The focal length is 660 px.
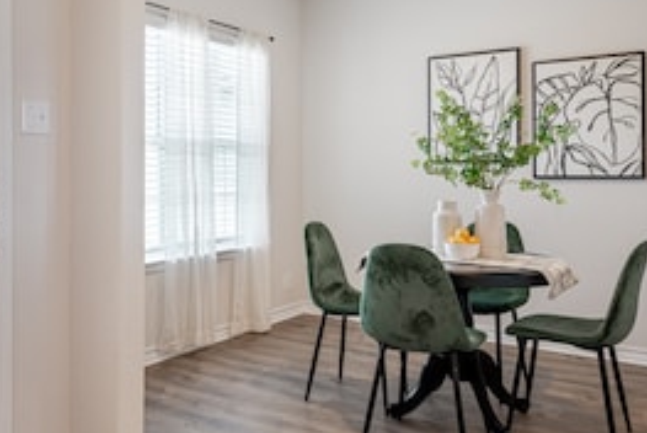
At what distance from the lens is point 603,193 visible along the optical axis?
4.53m

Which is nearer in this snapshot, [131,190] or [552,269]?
[131,190]

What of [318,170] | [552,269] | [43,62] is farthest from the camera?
[318,170]

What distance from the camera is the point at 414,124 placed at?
504cm

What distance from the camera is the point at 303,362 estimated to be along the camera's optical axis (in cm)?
421

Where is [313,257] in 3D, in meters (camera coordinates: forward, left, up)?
(3.49, 0.08, -0.20)

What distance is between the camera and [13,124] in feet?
6.52

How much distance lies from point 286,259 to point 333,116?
1.21 metres

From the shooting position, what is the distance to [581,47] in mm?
4507

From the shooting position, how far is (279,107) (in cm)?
525

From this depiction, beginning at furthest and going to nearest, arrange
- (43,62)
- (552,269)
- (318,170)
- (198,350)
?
(318,170)
(198,350)
(552,269)
(43,62)

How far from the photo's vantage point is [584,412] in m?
3.60

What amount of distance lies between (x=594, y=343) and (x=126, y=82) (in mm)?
2128

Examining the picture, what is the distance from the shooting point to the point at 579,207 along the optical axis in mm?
4608

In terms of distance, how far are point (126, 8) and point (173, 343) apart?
8.55 ft

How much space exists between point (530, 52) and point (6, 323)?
150 inches

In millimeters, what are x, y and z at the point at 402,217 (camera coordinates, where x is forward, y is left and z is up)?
(5153, -538, 14)

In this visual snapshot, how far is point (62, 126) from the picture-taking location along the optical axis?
217cm

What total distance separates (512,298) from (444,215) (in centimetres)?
73

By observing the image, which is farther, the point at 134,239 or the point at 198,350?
the point at 198,350

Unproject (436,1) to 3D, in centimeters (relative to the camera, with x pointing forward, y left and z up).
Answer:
(491, -78, 158)

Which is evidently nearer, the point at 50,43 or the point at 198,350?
the point at 50,43

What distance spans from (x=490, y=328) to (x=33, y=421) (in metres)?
3.43
